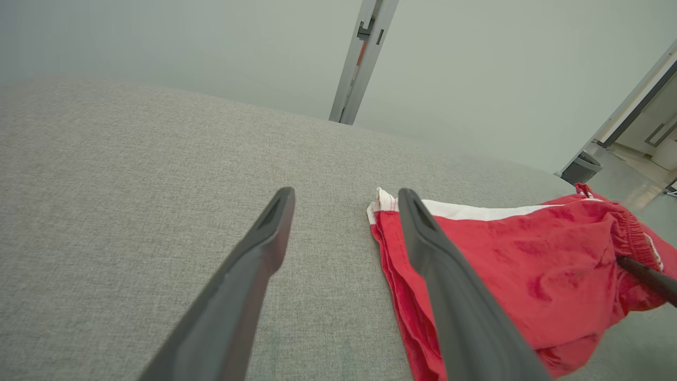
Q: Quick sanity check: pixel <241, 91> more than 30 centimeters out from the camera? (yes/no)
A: yes
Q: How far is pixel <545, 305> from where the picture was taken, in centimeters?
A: 20.6 centimeters
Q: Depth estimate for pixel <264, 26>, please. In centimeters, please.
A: 57.3 centimeters
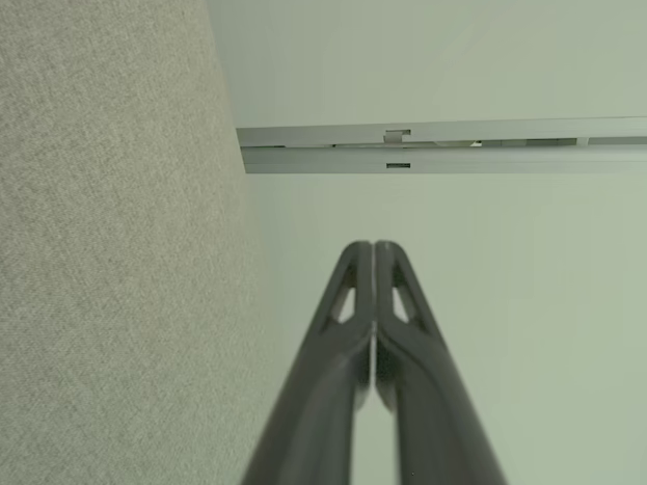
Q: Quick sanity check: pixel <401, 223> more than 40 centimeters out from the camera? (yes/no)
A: yes
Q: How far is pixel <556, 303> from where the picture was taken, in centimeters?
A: 84.9 centimeters
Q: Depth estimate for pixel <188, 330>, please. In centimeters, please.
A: 30.9 centimeters
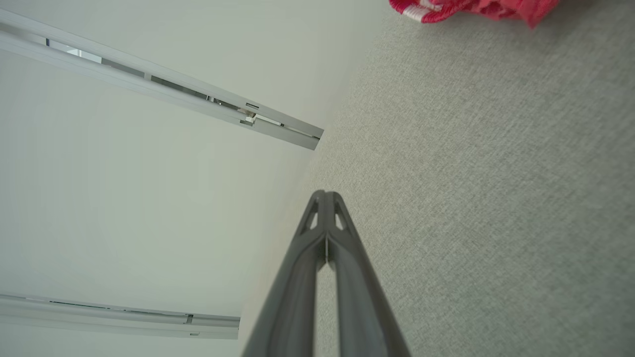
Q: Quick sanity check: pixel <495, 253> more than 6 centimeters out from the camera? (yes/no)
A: yes
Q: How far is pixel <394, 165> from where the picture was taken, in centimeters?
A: 21.1 centimeters
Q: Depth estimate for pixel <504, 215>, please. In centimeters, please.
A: 12.7 centimeters
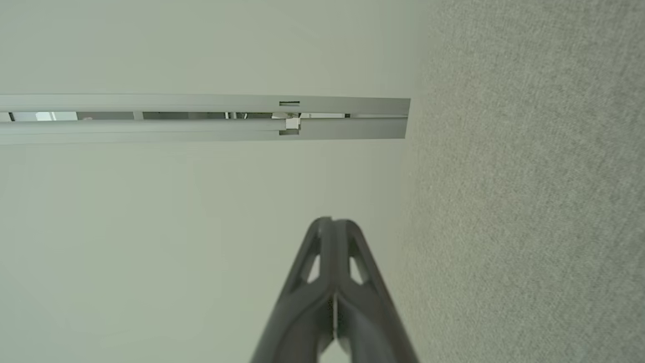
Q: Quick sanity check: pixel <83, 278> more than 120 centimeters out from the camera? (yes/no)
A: no
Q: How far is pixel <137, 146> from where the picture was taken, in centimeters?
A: 61.8 centimeters
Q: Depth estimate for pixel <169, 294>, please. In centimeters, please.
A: 75.3 centimeters
